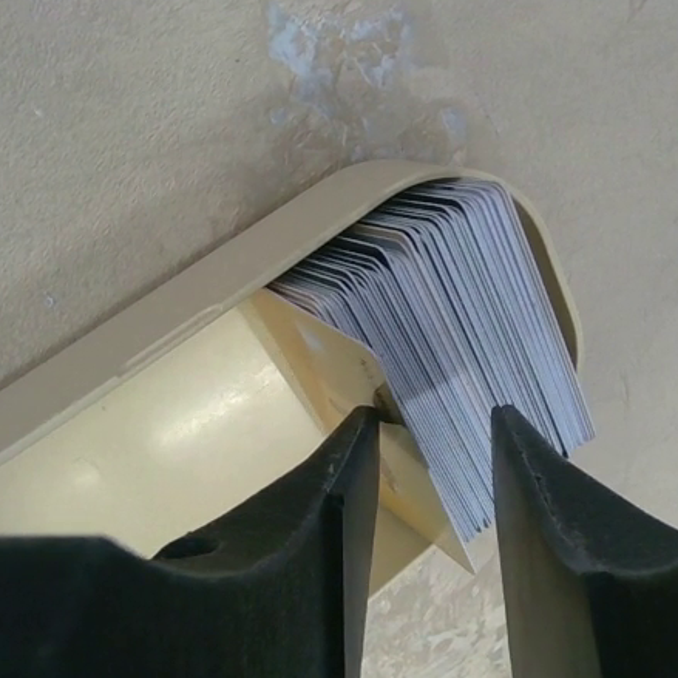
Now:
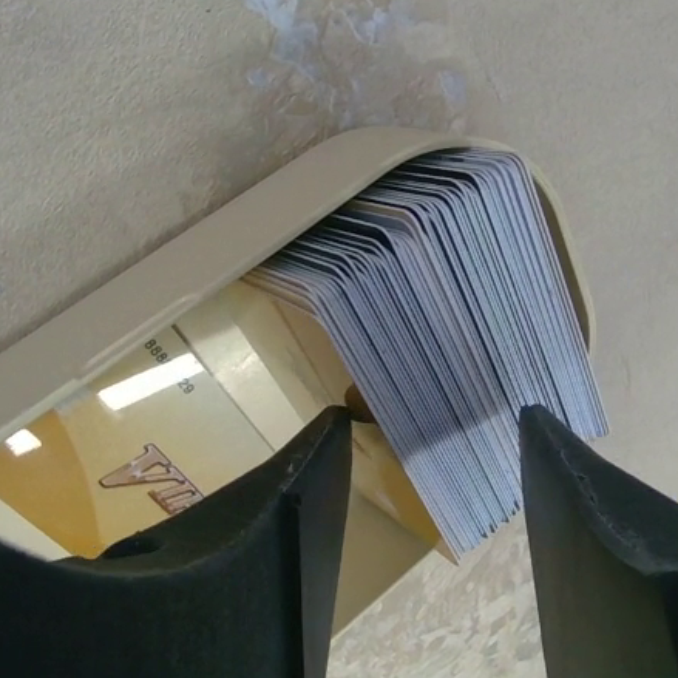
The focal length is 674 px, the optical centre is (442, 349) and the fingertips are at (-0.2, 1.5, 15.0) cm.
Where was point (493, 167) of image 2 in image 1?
[478, 195]
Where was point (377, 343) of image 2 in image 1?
[378, 352]
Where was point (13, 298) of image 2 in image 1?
[64, 309]
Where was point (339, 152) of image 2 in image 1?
[345, 182]
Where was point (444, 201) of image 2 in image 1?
[434, 224]
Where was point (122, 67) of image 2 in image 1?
[163, 109]
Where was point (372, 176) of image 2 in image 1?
[374, 203]
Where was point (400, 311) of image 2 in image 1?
[398, 322]
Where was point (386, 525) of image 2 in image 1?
[398, 527]
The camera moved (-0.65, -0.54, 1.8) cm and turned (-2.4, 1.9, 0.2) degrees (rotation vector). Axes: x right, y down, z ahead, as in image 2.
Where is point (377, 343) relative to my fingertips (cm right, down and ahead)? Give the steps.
In image 1: (378, 352)
Lens distortion: small
With the camera's turn undone = (378, 352) rotated by (2.4, -1.9, -0.2) degrees = (355, 324)
Parallax in x = 355 - 377 = -22 px
Pixels from centre = 355 - 442 = -87 px
Depth = (focal length * move right - pixels from centre * move ahead) / parallax = (674 * (-0.65) - (-87) * 1.8) / (-22) = (-438.1 - (-156.6)) / (-22) = -281.5 / (-22) = 12.8 cm
Right of the camera = (x - centre x) * depth / focal length = (377 - 442) * 12.8 / 674 = -1.2 cm
Down from the camera = (y - centre y) * depth / focal length = (343 - 349) * 12.8 / 674 = -0.1 cm
Offset = (right, down, depth) - fingertips = (-1.2, -0.1, 12.8) - (-0.2, 1.5, 15.0) = (-1.0, -1.6, -2.2) cm
Would the fingertips close on that exact spot? no
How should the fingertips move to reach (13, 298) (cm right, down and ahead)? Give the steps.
In image 1: (64, 309)
Lens distortion: small
With the camera's turn undone = (64, 309) rotated by (2.4, -1.9, -0.2) degrees = (33, 281)
Parallax in x = 33 - 13 = 20 px
Pixels from centre = 33 - 442 = -409 px
Depth = (focal length * move right - pixels from centre * move ahead) / parallax = (674 * (-0.65) - (-409) * 1.8) / 20 = (-438.1 - (-736.2)) / 20 = 298.1 / 20 = 14.9 cm
Right of the camera = (x - centre x) * depth / focal length = (13 - 442) * 14.9 / 674 = -9.5 cm
Down from the camera = (y - centre y) * depth / focal length = (298 - 349) * 14.9 / 674 = -1.1 cm
Offset = (right, down, depth) - fingertips = (-9.5, -1.1, 14.9) - (-0.2, 1.5, 15.0) = (-9.3, -2.6, -0.1) cm
Would the fingertips close on that exact spot? no
